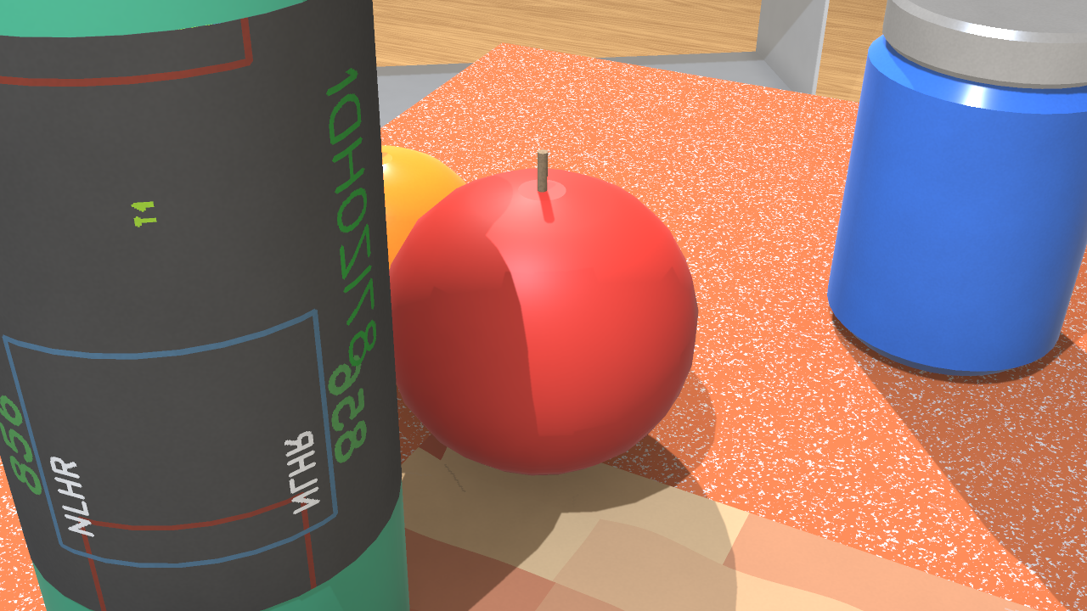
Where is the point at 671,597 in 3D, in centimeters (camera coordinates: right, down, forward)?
(3.0, 6.9, 27.3)

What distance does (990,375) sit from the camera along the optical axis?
1.167 ft

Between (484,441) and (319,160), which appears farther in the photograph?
(484,441)

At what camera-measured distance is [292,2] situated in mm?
167

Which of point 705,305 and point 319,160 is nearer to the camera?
point 319,160

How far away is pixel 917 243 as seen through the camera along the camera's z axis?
33.3 centimetres

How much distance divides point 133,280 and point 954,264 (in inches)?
9.32

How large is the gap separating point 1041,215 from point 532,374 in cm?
15.5

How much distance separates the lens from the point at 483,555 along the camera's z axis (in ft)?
0.933

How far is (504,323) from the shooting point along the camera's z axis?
26.5 centimetres

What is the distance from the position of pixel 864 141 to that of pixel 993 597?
0.444ft

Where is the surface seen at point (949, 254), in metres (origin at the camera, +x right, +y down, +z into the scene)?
(0.115, -0.015, 0.329)

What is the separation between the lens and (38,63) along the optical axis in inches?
6.13

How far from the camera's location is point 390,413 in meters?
0.228

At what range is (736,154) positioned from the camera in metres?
0.489

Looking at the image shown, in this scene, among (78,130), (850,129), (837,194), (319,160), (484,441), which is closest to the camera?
(78,130)

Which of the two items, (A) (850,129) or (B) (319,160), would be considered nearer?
(B) (319,160)

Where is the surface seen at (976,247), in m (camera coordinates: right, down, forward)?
(0.121, -0.016, 0.326)

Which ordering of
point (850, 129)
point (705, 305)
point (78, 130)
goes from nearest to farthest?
point (78, 130) < point (705, 305) < point (850, 129)

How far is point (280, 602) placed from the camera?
0.710 feet

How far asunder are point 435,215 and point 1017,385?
187 mm

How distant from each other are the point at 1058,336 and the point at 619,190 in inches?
6.24

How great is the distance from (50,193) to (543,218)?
130 mm
